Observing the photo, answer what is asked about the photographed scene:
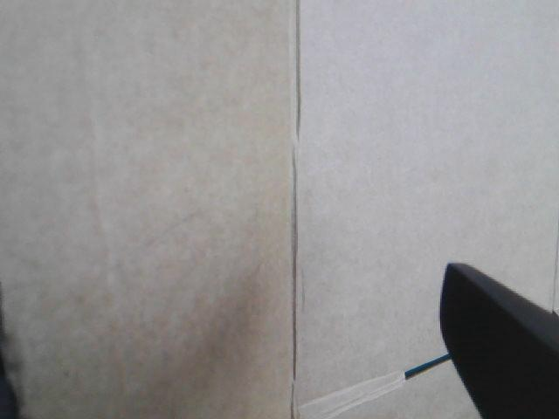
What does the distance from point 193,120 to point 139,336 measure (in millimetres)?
68

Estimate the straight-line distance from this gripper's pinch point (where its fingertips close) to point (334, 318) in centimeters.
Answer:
5.8

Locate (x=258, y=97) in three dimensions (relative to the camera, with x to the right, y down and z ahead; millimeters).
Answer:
(-6, -29, 140)

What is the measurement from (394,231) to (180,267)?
9.0cm

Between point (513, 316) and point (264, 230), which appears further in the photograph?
point (264, 230)

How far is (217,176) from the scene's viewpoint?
13.8cm

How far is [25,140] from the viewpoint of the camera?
4.38 inches

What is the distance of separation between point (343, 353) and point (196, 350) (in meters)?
0.064

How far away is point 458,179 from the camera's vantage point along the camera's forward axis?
19.3cm

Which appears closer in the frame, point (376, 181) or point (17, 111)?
point (17, 111)

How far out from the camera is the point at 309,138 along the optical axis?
152 millimetres

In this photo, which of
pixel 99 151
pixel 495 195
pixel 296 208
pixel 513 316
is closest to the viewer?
pixel 513 316

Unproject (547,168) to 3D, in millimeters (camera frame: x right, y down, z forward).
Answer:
(138, -10, 223)

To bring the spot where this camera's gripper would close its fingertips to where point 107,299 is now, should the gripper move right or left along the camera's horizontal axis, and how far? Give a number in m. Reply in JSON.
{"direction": "left", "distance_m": 0.044}

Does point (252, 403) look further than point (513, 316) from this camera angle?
Yes

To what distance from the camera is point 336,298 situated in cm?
16.9

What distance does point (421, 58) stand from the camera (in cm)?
17.1

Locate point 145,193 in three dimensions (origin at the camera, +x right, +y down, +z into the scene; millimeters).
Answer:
(-39, 2, 128)

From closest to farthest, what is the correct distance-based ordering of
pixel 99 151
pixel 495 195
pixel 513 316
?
pixel 513 316
pixel 99 151
pixel 495 195

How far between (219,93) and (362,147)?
60 mm

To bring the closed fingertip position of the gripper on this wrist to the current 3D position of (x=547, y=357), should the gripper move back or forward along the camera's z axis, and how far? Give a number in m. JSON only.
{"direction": "back", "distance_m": 0.043}

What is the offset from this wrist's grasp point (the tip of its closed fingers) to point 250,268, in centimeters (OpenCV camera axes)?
(-1.1, -0.4, 2.9)

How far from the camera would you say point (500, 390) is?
0.093m

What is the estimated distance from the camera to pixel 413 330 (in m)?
0.194

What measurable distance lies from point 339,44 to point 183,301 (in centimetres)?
10.2

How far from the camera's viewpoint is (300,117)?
14.9 cm

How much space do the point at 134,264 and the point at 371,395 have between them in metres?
0.121
